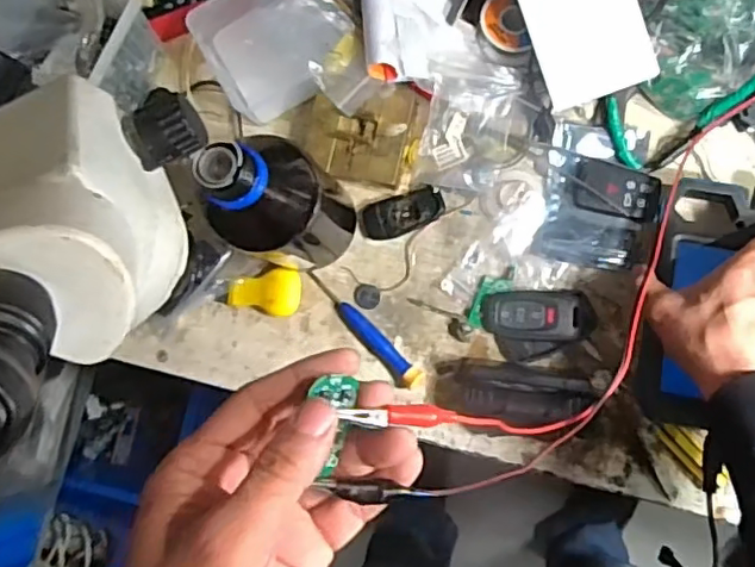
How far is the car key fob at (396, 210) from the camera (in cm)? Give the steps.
Edge pixels: (359, 228), (444, 200)
Actual size across the line of sight ≈ 7.3 cm
Size in pixels = sqrt((444 - 359)^2 + (228 - 200)^2) = 89 px
Focal length ≈ 670 px
Distance from the camera = focal length * actual size / size in pixels = 670 * 7.3 / 89 = 55.0 cm
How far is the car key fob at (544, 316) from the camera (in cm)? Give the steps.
Edge pixels: (480, 316), (595, 316)
Actual size across the line of sight ≈ 9.0 cm
Size in pixels = 595 - 480 = 115 px
Distance from the camera = focal length * actual size / size in pixels = 670 * 9.0 / 115 = 52.4 cm
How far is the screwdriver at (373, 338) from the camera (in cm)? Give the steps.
Edge pixels: (307, 272), (422, 382)
Actual size across the line of sight ≈ 12.6 cm
Size in pixels = sqrt((422 - 307)^2 + (382 - 272)^2) = 159 px
Distance from the camera = focal length * actual size / size in pixels = 670 * 12.6 / 159 = 53.1 cm
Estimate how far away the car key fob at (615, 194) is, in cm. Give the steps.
Edge pixels: (571, 184), (661, 204)
Actual size across the line of sight ≈ 7.3 cm
Size in pixels = sqrt((661 - 571)^2 + (204 - 184)^2) = 92 px
Distance from the camera = focal length * actual size / size in pixels = 670 * 7.3 / 92 = 53.2 cm
